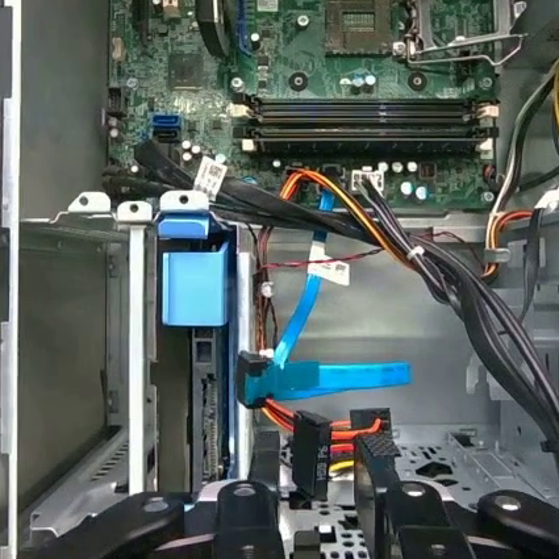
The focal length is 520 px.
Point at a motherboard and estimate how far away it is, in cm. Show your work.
Location: (340, 55)
Edge pixels: (109, 72), (495, 72)
Size in pixels = 495 - 109 = 386 px
Actual size ≈ 24.4 cm
Depth = focal length * actual size / size in pixels = 520 * 24.4 / 386 = 32.9 cm
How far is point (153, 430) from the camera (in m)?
0.192
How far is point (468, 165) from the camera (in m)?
0.329
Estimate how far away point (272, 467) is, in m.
0.135
